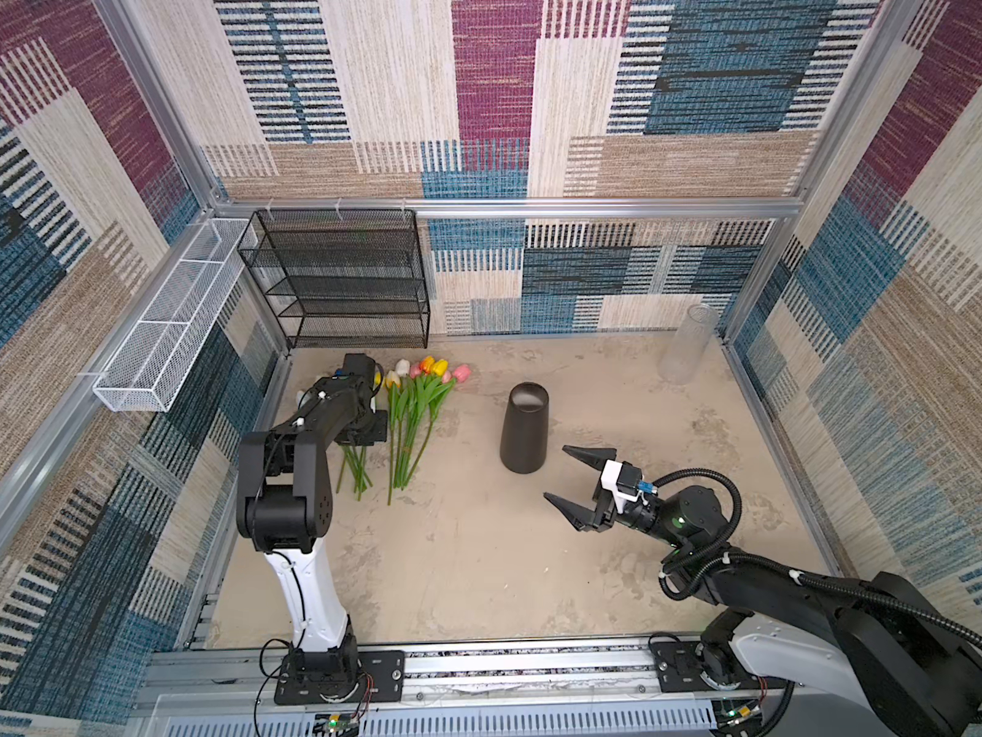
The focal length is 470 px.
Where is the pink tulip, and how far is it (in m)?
(461, 373), 1.128 m
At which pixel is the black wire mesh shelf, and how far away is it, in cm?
(332, 285), 113.9 cm
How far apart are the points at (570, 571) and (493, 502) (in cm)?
19.8
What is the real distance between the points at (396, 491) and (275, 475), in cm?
40.9
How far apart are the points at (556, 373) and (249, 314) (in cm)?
76.0
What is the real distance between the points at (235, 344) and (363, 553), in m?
0.56
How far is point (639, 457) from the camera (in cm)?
101.3
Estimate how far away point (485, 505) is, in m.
0.94
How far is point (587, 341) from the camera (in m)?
1.28
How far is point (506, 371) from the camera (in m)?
1.18
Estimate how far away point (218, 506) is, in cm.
95.9
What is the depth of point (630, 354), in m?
1.21
